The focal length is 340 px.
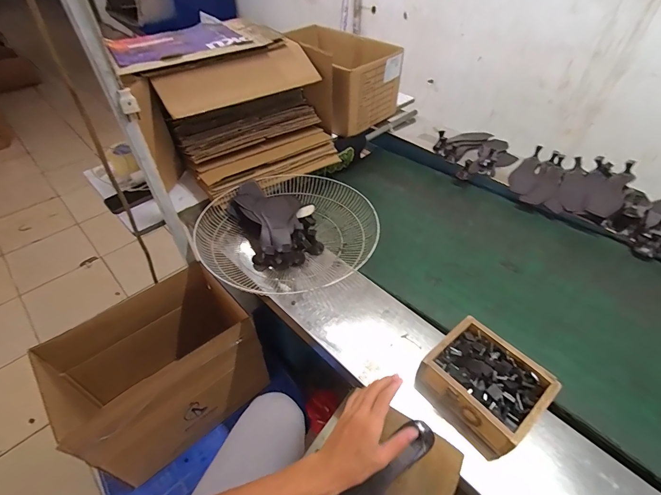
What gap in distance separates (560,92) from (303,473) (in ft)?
6.225

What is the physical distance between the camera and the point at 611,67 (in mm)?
1454

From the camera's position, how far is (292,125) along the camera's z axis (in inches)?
41.67

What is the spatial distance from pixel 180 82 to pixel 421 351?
0.861m

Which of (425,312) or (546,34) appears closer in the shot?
(425,312)

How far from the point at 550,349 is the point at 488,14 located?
68.26 inches

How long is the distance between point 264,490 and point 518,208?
96.0 centimetres

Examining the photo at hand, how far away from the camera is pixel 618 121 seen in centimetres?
152.2

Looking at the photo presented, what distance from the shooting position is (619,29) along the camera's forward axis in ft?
4.517

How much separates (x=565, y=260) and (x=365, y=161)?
0.703 m

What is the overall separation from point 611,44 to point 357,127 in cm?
116.5

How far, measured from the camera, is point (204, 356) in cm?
81.5

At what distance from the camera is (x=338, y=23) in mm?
2142

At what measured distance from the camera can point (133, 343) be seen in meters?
1.006

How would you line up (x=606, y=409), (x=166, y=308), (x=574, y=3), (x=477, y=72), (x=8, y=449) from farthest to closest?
(x=477, y=72) > (x=574, y=3) > (x=8, y=449) > (x=166, y=308) > (x=606, y=409)

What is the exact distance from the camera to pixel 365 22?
82.76 inches

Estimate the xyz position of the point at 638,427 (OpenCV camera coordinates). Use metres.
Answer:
(0.546, 0.320, 0.601)

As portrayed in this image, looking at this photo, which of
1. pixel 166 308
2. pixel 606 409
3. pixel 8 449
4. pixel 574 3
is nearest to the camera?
pixel 606 409

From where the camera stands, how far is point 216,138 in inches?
38.17

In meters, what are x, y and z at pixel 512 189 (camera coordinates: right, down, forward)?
(0.553, -0.177, 1.039)

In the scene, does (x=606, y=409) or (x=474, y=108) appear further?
(x=474, y=108)

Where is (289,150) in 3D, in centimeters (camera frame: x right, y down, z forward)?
(-12.1, -28.8, 101.4)
